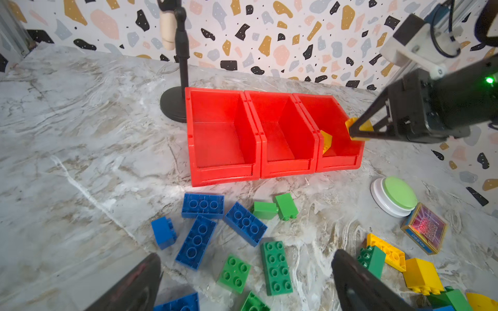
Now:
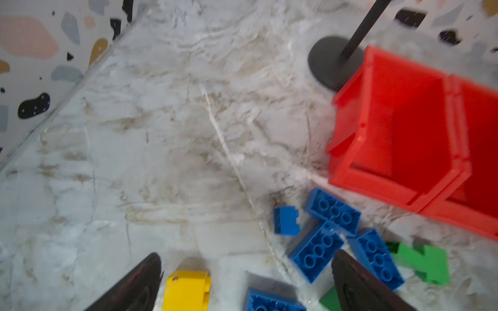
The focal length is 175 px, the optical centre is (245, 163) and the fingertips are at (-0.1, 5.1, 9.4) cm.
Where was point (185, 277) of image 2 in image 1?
out of view
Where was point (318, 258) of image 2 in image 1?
[198, 246]
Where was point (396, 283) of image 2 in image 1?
[262, 231]
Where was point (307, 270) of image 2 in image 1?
[190, 261]
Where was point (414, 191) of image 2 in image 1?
[250, 164]
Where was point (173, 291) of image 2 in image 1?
out of view
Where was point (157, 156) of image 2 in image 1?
[3, 242]
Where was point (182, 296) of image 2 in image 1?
out of view
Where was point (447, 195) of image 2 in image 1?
[265, 158]
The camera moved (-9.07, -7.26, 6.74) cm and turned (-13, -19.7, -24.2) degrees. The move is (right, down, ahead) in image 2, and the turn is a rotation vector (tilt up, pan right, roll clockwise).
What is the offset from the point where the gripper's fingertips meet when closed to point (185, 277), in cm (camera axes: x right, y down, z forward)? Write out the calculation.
In image 1: out of view, so can't triangulate
Depth by eye ≈ 18.3 cm
Right of the camera ≈ -6.3 cm
Down from the camera ≈ 11.1 cm
Offset = (right, down, depth) - fingertips = (-6.3, 11.1, 18.3) - (-0.1, 5.1, 9.4) = (-6.2, 6.0, 8.9) cm
Between the fingers? no
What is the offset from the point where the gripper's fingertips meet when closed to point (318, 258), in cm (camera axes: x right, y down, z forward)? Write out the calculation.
In image 1: (198, 246)
Lens distortion: small
Without the rotation = (198, 246) rotated by (13, 19.7, 24.2) degrees = (240, 188)
Parallax in x = 240 - 318 = -78 px
Pixels from centre = 240 - 245 = -5 px
Depth = (focal length * move right - pixels from centre * move ahead) / parallax = (175 * (-9.07) - (-5) * 6.74) / (-78) = (-1587.25 - (-33.7)) / (-78) = -1553.55 / (-78) = 19.9 cm
Right of the camera ≈ 8.4 cm
Down from the camera ≈ 10.1 cm
Offset = (right, down, depth) - fingertips = (8.4, 10.1, 19.9) - (-0.1, 5.1, 9.4) = (8.5, 5.0, 10.5) cm
Between the fingers? no
